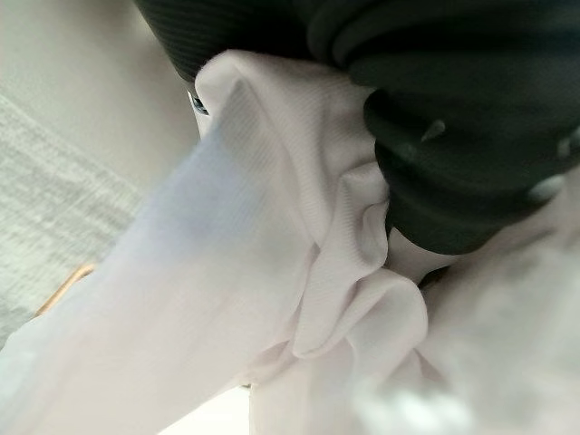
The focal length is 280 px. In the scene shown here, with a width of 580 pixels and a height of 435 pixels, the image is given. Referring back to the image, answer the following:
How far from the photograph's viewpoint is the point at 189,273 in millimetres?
88

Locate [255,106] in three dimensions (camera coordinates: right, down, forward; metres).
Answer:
(-0.010, -0.031, 0.069)

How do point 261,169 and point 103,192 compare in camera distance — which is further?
point 103,192

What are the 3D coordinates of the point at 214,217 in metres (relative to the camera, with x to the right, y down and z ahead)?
(-0.024, -0.005, 0.082)

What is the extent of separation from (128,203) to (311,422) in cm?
79.6

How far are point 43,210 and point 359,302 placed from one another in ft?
2.40

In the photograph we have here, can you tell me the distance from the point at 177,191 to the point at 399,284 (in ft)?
0.23

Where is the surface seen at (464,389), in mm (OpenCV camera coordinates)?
(61, 57, 103)

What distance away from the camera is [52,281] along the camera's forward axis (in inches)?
20.37

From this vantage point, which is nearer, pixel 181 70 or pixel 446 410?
pixel 181 70

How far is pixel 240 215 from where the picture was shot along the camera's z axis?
0.269 feet

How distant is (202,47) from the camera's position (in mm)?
63

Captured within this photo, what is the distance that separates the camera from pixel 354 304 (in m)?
0.09

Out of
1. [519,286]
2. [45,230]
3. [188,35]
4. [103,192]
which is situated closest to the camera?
[188,35]

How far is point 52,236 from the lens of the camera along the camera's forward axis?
560mm

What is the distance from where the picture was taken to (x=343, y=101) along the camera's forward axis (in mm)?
67

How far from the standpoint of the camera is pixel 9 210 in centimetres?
52.7

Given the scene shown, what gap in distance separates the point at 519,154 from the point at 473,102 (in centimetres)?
1.7

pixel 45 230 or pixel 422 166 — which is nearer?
pixel 422 166

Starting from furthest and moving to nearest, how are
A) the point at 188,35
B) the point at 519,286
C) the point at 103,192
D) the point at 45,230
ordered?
1. the point at 103,192
2. the point at 45,230
3. the point at 519,286
4. the point at 188,35

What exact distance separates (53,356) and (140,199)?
769 millimetres

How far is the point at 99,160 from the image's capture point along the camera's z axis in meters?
0.75

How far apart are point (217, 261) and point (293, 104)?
0.05 meters
